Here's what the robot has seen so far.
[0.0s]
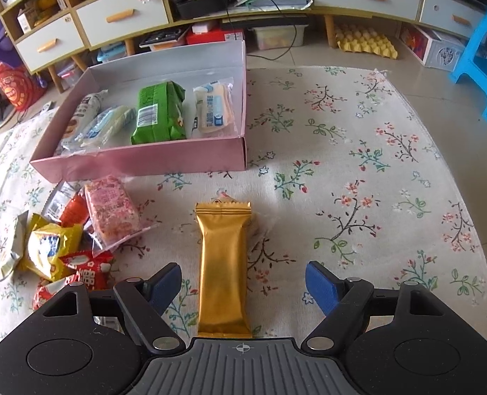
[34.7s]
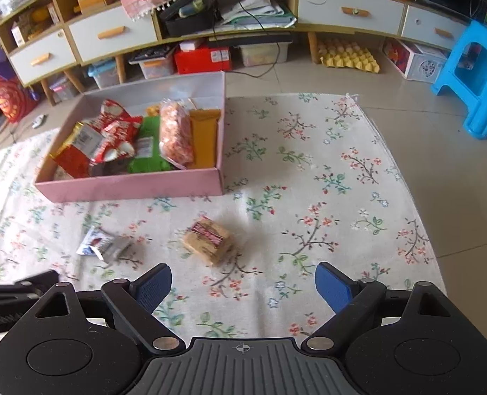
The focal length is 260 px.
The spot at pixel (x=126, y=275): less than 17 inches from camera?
yep
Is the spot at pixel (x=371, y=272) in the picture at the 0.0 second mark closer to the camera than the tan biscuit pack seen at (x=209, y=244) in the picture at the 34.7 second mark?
yep
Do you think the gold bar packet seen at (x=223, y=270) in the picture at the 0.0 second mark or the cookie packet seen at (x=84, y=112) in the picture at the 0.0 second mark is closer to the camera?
the gold bar packet
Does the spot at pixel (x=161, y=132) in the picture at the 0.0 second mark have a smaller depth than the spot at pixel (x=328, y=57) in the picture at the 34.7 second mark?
yep
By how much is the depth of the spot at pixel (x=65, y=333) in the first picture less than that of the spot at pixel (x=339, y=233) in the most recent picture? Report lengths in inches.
8.2 inches
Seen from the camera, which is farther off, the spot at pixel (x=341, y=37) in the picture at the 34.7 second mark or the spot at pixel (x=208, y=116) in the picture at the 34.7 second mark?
the spot at pixel (x=341, y=37) in the picture at the 34.7 second mark
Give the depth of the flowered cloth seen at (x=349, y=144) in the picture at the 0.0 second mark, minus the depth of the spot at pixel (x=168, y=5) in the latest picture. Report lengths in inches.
-19.6 inches
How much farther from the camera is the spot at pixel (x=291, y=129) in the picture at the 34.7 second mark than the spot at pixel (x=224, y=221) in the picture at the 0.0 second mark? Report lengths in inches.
6.4 inches
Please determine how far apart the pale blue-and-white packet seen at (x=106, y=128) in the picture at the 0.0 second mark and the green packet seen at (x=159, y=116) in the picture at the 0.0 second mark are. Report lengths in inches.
approx. 2.7 inches
